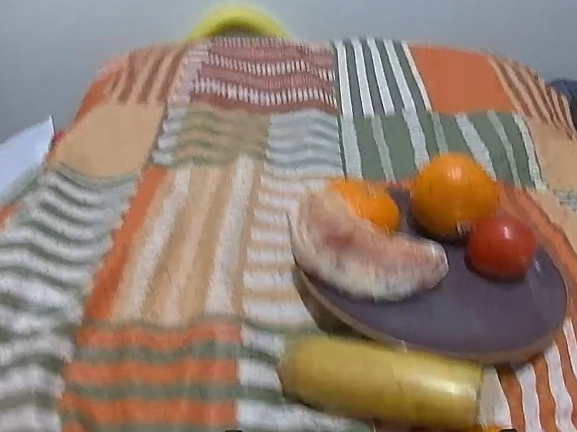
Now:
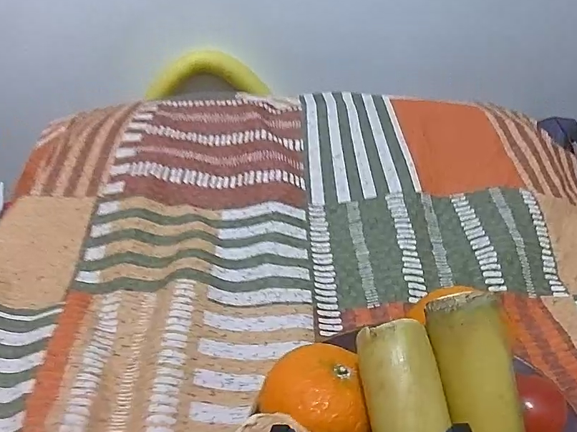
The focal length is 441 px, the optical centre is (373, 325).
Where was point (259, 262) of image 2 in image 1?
[303, 151]
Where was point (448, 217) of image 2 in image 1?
[452, 130]
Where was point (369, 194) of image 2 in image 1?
[389, 110]
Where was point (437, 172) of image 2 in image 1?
[444, 98]
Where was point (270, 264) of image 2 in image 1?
[311, 152]
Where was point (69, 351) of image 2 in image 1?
[148, 204]
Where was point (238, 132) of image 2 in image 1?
[281, 64]
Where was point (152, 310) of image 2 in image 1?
[218, 179]
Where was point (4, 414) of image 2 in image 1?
[92, 243]
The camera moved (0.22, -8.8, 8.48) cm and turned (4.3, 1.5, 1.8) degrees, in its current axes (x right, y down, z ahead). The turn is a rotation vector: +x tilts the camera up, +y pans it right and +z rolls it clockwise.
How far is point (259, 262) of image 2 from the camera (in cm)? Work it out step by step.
Same point in image 1: (303, 151)
Lens distortion: too large to triangulate
Depth by eye ≈ 32.2 cm
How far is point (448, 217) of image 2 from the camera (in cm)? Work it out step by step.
Same point in image 1: (452, 130)
Lens distortion: too large to triangulate
Depth by eye ≈ 38.4 cm
